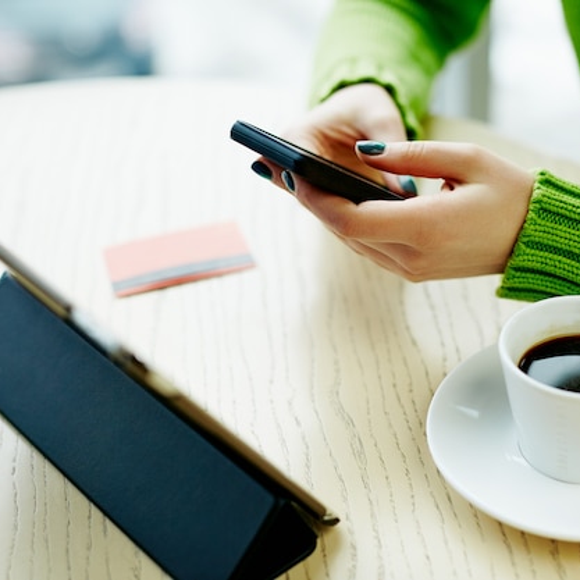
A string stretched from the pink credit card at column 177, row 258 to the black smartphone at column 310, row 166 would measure 0.187 meters.
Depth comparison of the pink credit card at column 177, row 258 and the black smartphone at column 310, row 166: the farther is the pink credit card.
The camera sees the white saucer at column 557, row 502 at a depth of 0.647 meters.
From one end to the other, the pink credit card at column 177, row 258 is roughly 0.087 meters.
